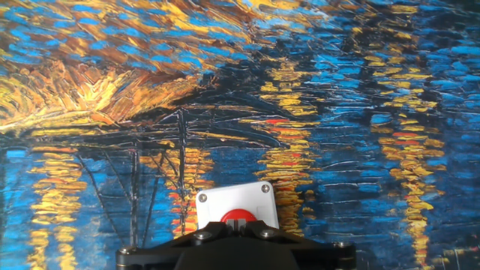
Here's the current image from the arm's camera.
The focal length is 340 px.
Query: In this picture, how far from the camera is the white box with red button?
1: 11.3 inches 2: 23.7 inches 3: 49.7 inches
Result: 1
